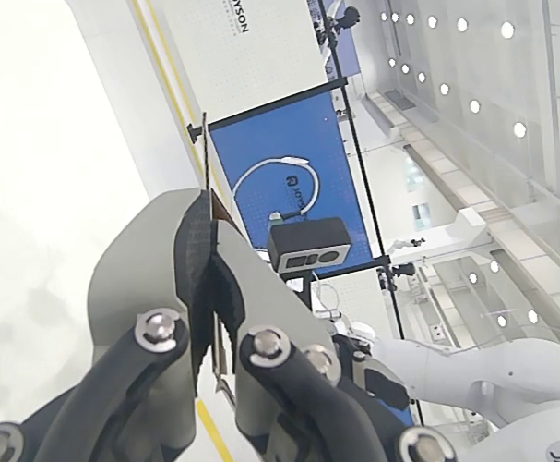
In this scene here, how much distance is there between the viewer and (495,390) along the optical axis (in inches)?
24.98

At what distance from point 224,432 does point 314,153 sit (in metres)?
1.99

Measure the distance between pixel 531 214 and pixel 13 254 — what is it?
22.447 feet

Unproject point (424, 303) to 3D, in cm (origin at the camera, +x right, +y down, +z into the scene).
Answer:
(197.2, 99.5, 639.9)

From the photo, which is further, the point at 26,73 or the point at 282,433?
the point at 26,73

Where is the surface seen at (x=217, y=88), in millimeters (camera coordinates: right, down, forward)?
(-446, -1019, 3122)

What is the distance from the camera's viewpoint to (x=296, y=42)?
116.58 inches

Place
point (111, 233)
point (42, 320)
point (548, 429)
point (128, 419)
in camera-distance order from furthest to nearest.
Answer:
point (111, 233), point (548, 429), point (42, 320), point (128, 419)

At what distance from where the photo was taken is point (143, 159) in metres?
2.34

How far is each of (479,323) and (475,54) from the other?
3.75 meters

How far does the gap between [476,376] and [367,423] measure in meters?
0.65

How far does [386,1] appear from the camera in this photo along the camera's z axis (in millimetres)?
7130

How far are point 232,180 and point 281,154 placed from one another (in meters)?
0.42

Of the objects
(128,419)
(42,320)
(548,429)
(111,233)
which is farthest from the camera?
(111,233)

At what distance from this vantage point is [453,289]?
666.8cm

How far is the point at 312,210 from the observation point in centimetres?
356.2

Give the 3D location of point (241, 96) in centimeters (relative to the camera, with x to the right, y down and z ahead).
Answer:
(-27.5, -95.6, 313.8)

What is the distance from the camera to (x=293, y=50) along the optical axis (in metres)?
2.98

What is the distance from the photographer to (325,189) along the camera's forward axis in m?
3.46

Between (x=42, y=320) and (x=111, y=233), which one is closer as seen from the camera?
(x=42, y=320)

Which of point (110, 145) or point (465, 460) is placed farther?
point (110, 145)

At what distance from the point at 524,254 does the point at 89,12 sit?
593.3cm

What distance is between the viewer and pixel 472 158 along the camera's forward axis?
7184 mm
